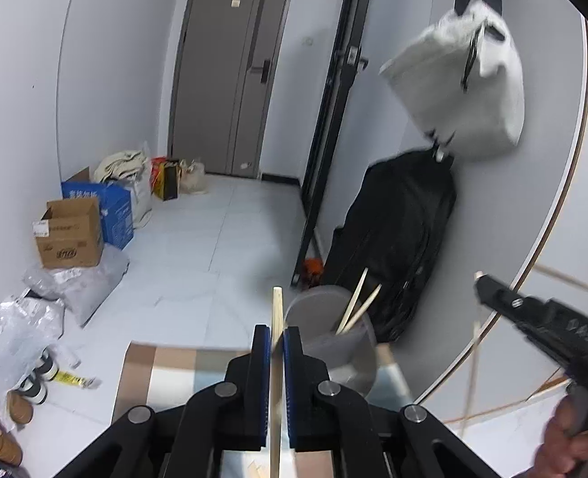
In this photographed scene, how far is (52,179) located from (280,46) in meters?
2.001

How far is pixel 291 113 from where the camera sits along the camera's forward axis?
7.433 ft

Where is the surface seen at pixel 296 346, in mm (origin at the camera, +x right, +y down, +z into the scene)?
(1, 43, 106)

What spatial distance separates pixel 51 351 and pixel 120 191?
0.821 meters

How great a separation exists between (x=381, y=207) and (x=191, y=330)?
0.772 metres

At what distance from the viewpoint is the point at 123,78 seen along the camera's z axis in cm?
128.4

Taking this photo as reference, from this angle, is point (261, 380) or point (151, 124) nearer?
point (261, 380)

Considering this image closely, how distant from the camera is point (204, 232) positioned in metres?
1.531

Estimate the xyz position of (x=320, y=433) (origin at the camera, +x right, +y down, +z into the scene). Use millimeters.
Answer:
(8, 52, 62)

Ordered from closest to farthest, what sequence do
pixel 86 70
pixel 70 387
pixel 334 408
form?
pixel 334 408
pixel 70 387
pixel 86 70

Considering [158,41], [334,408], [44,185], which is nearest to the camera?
[334,408]

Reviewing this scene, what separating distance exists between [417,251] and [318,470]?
37.4 cm

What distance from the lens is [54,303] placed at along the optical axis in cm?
73.9

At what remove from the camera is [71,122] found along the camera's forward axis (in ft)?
2.933

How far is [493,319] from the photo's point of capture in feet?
1.188

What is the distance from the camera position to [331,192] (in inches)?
56.89

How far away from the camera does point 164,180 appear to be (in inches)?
68.27

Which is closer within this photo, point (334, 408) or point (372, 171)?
point (334, 408)

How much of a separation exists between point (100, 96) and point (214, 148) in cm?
132.6

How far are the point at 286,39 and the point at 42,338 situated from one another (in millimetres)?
2538

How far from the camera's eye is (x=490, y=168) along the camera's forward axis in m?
0.387

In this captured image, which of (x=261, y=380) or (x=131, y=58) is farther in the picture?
(x=131, y=58)

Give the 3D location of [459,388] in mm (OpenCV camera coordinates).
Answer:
(377, 315, 469)
